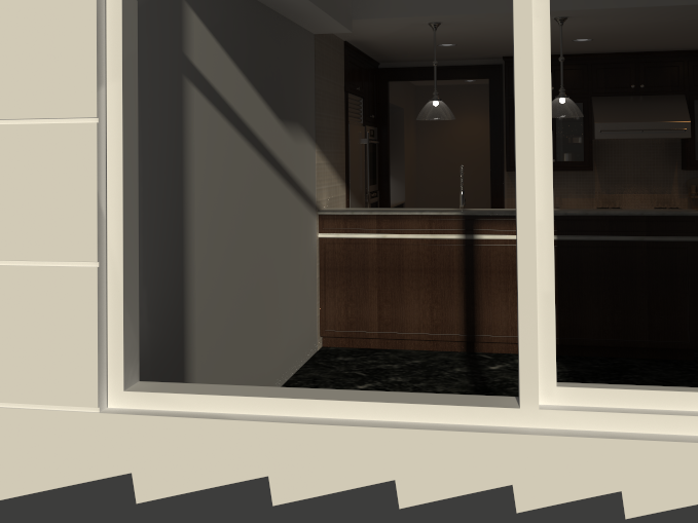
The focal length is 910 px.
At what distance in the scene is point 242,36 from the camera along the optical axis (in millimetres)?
5126

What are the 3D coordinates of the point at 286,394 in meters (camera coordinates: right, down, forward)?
(-0.23, 0.48, 3.43)

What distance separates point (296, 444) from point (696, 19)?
552cm

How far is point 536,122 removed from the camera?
3178 millimetres

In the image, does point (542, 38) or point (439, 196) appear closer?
point (542, 38)

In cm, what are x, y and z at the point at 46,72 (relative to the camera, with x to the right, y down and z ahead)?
(-113, -70, 330)

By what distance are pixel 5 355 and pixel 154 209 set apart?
2.89 ft

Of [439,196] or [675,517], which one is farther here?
[439,196]

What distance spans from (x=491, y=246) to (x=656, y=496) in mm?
3996

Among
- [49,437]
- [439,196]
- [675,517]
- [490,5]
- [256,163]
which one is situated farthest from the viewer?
[439,196]

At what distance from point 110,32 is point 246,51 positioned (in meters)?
1.95

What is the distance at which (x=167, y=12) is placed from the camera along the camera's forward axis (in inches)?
158

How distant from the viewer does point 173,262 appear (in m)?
4.19

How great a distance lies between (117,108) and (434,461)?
170 cm

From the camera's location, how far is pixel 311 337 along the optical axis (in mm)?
7073

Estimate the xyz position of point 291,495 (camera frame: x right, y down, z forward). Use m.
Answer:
(-0.20, 0.81, 3.32)

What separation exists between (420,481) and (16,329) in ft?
5.18

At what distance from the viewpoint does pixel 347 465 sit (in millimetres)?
3274

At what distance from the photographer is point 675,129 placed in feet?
30.2

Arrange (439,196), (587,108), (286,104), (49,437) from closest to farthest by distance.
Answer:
(49,437) < (286,104) < (587,108) < (439,196)

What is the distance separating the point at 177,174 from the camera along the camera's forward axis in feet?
13.8

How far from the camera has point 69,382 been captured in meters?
3.42

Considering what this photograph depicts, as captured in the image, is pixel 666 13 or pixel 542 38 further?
pixel 666 13
